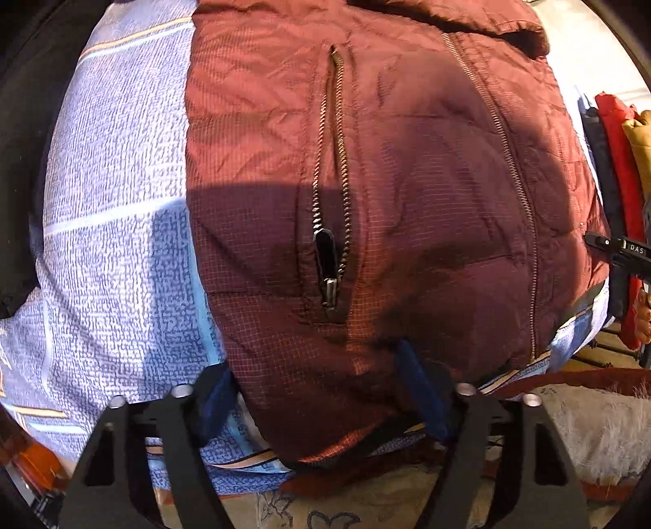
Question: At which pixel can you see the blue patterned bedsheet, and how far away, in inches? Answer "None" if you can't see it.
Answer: column 114, row 204, 4.4 in

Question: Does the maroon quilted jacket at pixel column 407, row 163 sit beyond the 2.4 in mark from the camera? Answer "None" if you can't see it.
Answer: yes

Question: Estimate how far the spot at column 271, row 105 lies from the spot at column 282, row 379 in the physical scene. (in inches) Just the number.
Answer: 5.1

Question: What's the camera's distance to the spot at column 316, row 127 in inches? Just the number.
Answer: 4.2

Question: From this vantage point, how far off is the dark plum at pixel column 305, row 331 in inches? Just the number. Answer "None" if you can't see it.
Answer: None

